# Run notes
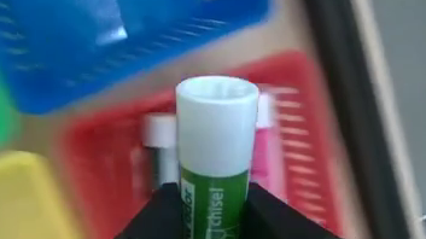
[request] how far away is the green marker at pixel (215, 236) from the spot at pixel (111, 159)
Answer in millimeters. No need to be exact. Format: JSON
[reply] {"answer_mm": 127}
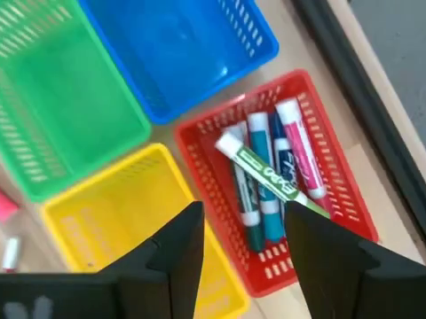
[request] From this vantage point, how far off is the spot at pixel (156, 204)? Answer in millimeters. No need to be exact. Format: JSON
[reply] {"answer_mm": 281}
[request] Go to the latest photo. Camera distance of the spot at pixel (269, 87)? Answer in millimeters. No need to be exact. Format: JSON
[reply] {"answer_mm": 220}
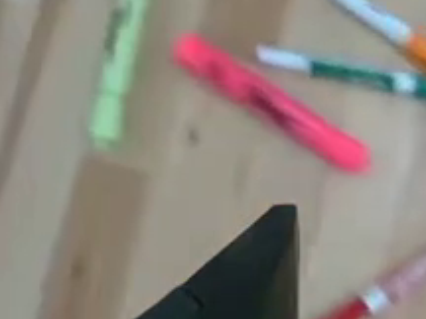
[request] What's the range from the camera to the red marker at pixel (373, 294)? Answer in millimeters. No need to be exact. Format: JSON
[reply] {"answer_mm": 345}
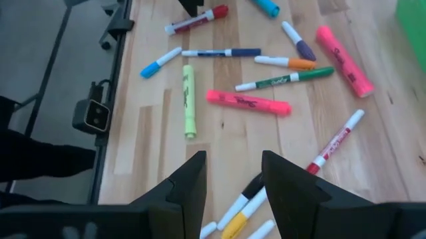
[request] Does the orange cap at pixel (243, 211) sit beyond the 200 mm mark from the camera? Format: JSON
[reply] {"answer": true}
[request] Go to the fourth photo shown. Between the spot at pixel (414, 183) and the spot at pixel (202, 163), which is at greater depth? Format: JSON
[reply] {"answer": "spot at pixel (414, 183)"}
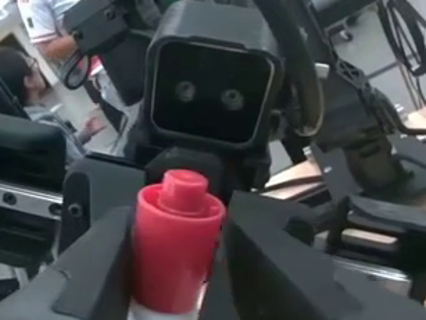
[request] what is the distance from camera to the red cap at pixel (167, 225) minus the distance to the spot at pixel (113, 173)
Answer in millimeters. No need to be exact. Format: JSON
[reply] {"answer_mm": -69}
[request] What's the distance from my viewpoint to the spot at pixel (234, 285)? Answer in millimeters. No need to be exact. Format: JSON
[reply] {"answer_mm": 101}
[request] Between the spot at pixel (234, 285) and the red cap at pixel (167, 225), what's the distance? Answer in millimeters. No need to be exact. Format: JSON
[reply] {"answer_mm": 23}
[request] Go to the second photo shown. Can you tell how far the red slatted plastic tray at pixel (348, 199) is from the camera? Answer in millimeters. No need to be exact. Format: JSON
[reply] {"answer_mm": 237}
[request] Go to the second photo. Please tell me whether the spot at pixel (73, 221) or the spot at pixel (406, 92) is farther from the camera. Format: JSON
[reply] {"answer": "spot at pixel (406, 92)"}
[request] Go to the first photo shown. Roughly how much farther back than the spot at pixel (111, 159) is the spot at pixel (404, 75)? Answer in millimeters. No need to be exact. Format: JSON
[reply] {"answer_mm": 1166}
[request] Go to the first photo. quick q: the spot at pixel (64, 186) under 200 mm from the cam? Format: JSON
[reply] {"answer": true}
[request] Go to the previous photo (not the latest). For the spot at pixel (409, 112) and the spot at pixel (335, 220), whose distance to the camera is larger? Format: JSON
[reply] {"answer": "spot at pixel (409, 112)"}
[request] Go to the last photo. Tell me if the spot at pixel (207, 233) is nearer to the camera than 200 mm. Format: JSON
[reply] {"answer": true}
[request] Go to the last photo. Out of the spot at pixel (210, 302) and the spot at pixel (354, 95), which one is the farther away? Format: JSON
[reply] {"answer": "spot at pixel (354, 95)"}
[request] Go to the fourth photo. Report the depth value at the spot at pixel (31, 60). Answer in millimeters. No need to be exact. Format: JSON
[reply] {"answer_mm": 1905}
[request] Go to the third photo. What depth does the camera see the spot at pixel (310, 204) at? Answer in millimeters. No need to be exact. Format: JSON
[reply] {"answer_mm": 356}
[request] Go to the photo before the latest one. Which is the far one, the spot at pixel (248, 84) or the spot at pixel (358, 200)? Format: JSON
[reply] {"answer": "spot at pixel (248, 84)"}
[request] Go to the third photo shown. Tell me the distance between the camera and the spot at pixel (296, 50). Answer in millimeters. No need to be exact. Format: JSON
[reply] {"answer_mm": 360}
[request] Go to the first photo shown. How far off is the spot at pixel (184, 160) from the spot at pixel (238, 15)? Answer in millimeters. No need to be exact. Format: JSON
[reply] {"answer_mm": 103}
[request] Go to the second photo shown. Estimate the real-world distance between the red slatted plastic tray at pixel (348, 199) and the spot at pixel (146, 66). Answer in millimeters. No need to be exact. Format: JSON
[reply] {"answer_mm": 217}
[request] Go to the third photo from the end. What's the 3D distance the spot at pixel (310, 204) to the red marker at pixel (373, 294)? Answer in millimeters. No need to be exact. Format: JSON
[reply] {"answer_mm": 60}
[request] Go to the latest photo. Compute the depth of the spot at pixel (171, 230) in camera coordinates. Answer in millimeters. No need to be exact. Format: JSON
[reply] {"answer_mm": 90}
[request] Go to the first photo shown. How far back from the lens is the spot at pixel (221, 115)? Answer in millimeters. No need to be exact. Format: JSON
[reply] {"answer_mm": 81}
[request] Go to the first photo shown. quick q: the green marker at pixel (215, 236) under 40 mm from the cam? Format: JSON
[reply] {"answer": false}
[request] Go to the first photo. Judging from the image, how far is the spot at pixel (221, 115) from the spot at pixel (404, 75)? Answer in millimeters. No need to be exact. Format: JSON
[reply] {"answer_mm": 1442}
